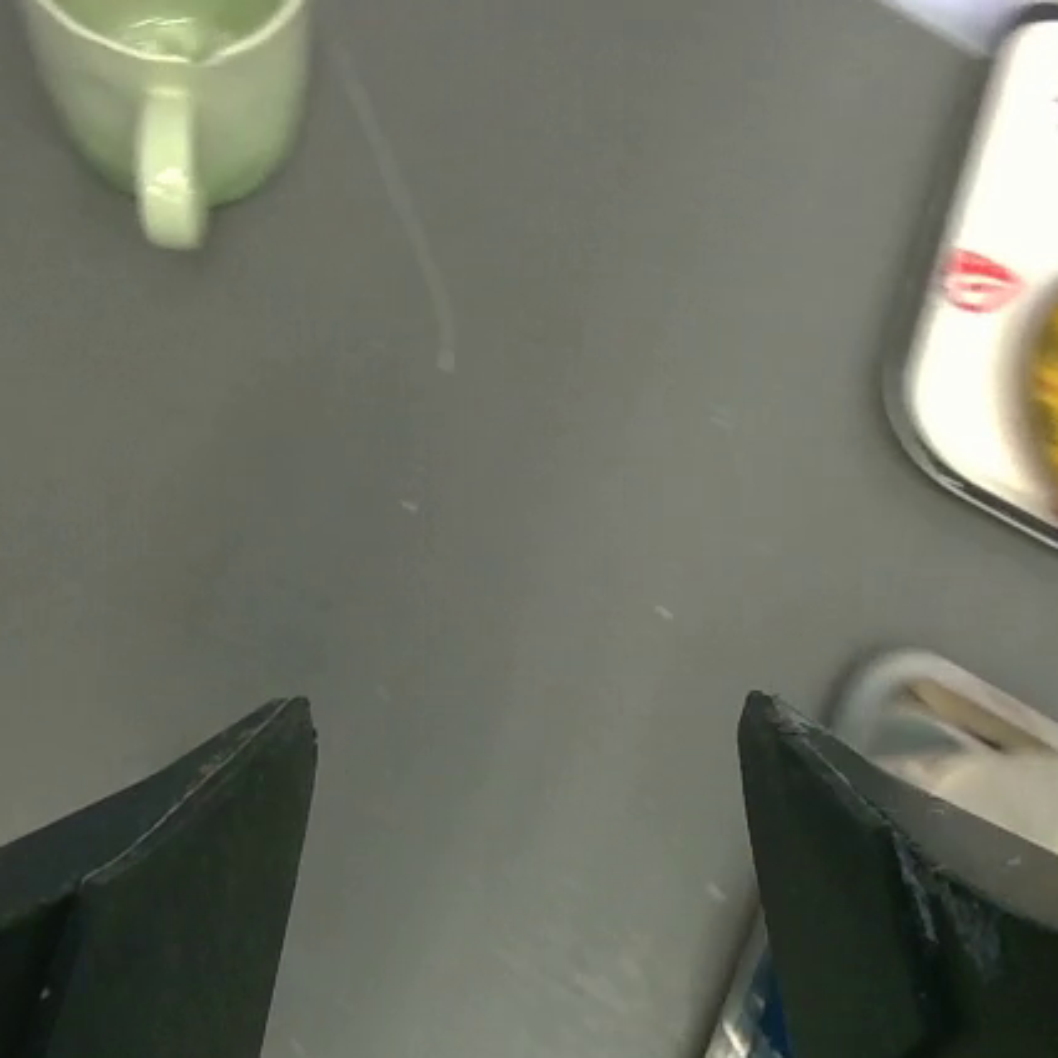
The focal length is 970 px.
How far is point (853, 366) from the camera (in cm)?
41.6
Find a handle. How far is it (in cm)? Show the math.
Location: (165, 142)
Opposite edges: (160, 91), (177, 246)
Span in pixels = √((177 − 160)² + (246 − 91)²) = 156 px
True span ≈ 4.3 cm
Distance = focal length × true span ÷ span in pixels = 970 × 4.3 ÷ 156 = 26.7 cm
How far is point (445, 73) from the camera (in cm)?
39.1
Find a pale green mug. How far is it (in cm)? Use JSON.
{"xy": [175, 93], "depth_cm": 28.0}
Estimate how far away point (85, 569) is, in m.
0.325
